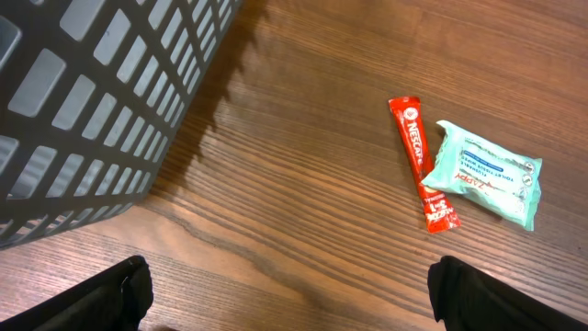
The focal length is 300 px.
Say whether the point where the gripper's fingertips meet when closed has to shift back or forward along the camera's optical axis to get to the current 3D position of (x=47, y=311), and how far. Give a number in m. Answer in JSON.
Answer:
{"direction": "back", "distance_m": 0.035}

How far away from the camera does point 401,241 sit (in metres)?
0.322

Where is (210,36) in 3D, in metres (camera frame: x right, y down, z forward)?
(-0.080, -0.123, 0.282)

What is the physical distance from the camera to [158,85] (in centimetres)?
22.0

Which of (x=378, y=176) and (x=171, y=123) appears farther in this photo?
(x=378, y=176)

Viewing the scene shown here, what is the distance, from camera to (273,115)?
0.333 metres

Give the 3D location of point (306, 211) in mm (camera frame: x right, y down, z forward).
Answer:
(12, 48, 321)

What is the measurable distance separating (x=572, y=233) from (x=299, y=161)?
1.053ft

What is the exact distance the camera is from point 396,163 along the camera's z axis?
13.13 inches

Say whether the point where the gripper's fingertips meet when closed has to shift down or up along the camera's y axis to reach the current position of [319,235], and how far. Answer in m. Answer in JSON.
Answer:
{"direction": "down", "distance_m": 0.040}

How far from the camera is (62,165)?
154mm

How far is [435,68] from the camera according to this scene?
1.157 ft

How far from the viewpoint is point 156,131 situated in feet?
0.846

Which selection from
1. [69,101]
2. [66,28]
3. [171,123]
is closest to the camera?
[66,28]

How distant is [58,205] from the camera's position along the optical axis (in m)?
0.166

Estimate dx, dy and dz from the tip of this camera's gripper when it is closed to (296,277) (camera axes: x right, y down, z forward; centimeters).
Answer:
(0.2, 8.2, 21.6)

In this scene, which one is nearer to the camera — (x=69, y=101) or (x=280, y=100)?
(x=69, y=101)

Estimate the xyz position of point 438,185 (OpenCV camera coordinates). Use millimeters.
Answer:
(151, 20, 312)

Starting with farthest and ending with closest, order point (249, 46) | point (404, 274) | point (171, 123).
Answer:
1. point (249, 46)
2. point (404, 274)
3. point (171, 123)

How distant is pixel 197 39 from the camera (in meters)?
0.252

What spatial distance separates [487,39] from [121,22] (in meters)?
0.396

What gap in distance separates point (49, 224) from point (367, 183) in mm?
272

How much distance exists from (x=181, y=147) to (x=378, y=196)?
0.221 meters

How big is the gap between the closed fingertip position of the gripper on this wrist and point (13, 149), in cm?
12.5

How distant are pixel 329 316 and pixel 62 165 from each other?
0.269 m

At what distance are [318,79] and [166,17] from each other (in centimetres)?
18.9
